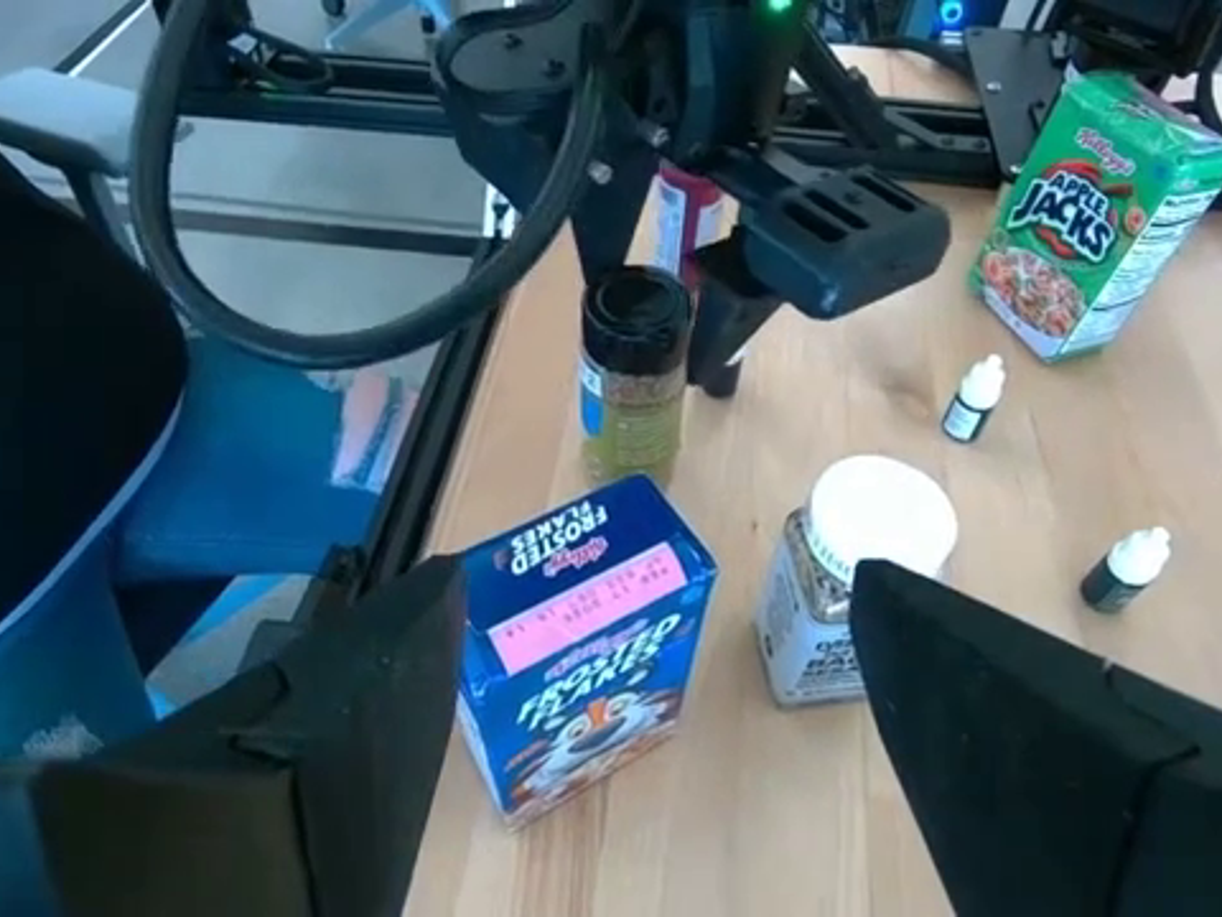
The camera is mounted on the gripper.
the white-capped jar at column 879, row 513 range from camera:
25.5 centimeters
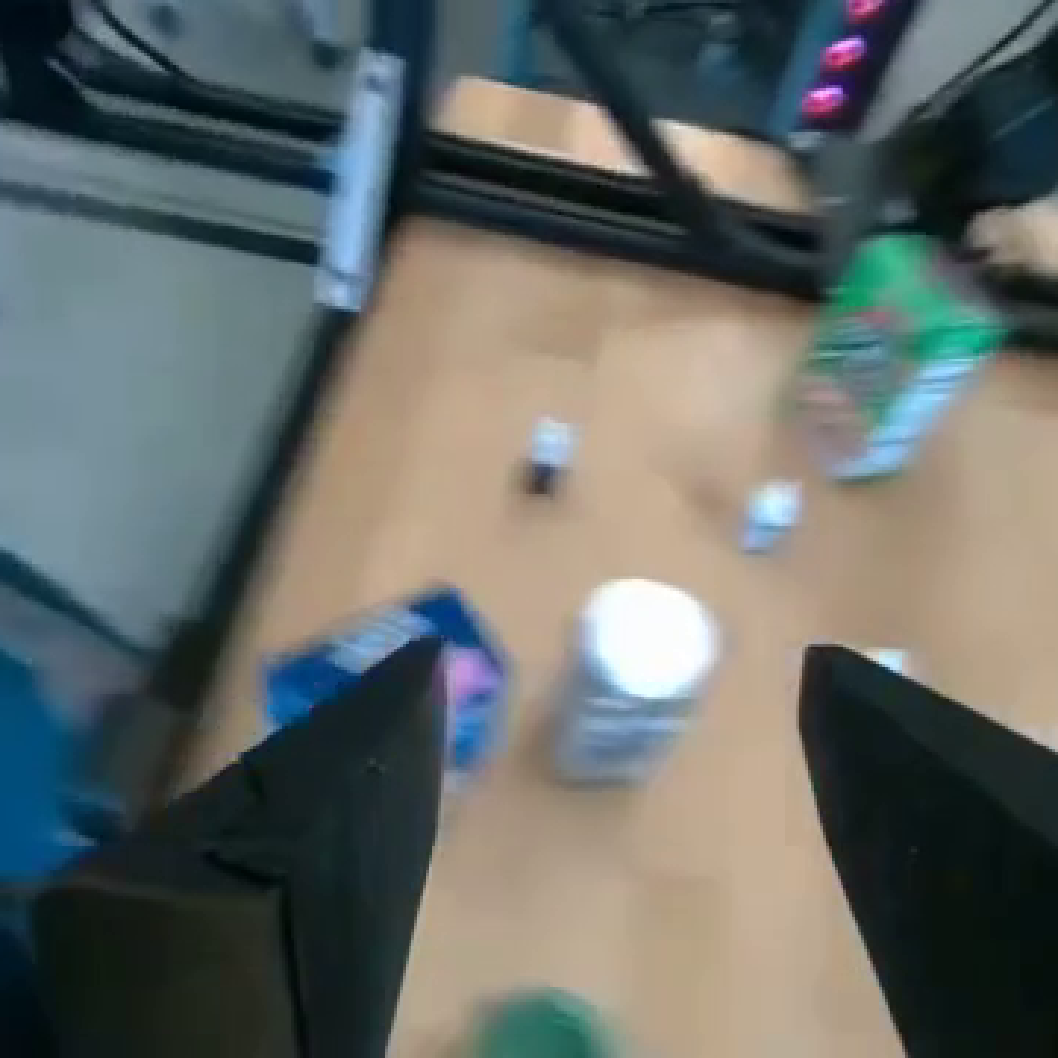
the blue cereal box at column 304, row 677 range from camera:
30.5 centimeters
